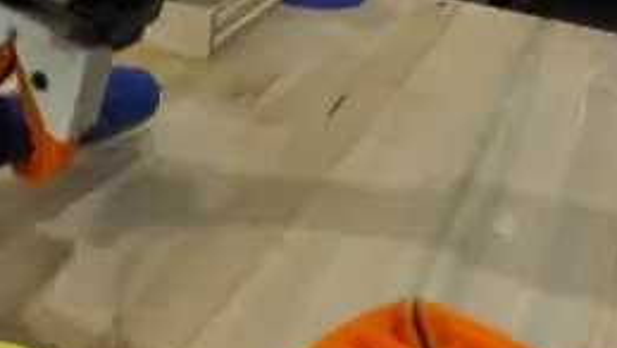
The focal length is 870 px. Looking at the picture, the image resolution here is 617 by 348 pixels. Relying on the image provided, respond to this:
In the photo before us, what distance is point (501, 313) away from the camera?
19.02 inches

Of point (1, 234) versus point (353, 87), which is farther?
point (353, 87)

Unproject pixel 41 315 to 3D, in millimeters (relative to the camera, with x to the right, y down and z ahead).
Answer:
(-137, 72, 429)

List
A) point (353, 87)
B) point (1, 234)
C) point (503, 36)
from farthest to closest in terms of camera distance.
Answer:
point (503, 36), point (353, 87), point (1, 234)

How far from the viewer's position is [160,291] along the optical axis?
18.12 inches

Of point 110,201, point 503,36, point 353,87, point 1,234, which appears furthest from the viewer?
point 503,36

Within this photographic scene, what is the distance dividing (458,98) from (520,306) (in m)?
0.275

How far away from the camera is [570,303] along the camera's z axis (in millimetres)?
501

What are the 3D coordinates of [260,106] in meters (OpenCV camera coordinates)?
(-0.038, -0.052, 0.686)

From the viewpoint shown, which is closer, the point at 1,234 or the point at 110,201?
the point at 1,234

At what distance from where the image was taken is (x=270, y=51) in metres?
0.790

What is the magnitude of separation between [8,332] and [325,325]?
163mm

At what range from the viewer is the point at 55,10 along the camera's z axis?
1.330 feet

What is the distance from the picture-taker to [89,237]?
49.8 centimetres

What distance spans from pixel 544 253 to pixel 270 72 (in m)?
0.298

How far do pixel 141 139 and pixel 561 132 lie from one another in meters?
0.320

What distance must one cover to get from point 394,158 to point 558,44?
12.41 inches

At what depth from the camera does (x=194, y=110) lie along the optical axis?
26.20 inches

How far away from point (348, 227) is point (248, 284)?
0.302 feet

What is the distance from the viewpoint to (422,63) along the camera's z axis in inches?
31.28

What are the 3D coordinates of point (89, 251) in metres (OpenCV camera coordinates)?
(-0.126, 0.044, 0.486)

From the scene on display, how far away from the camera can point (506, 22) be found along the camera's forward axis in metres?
0.914
